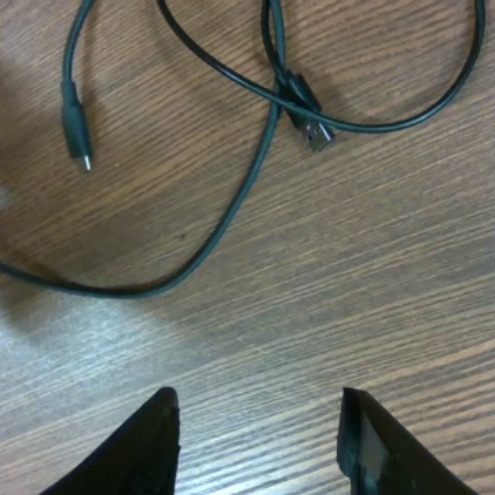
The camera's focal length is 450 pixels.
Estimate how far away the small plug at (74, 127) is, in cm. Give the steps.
Physical span ≈ 3.9 cm
Edges: (67, 81), (81, 165)
Span in pixels = sqrt((81 - 67)^2 + (165 - 81)^2) = 85 px
Distance = focal length * physical span / span in pixels = 450 * 3.9 / 85 = 20.6 cm
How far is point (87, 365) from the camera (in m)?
0.227
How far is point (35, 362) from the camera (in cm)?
23.4
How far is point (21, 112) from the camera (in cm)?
21.9
